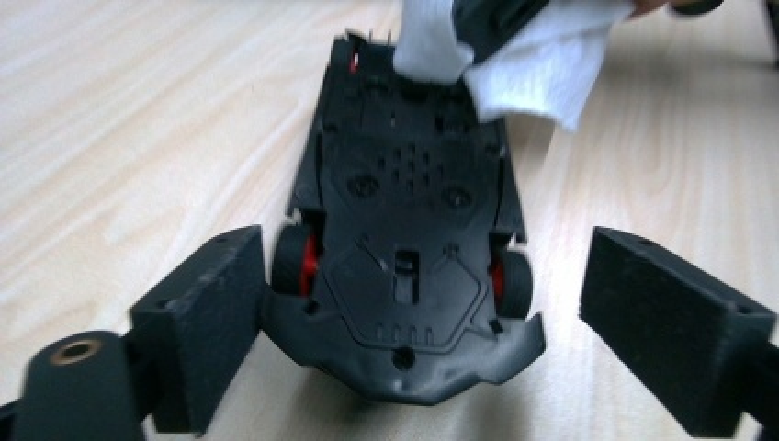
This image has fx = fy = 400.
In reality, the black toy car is 5.7 cm wide.
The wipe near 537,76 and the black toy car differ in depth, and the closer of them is the black toy car.
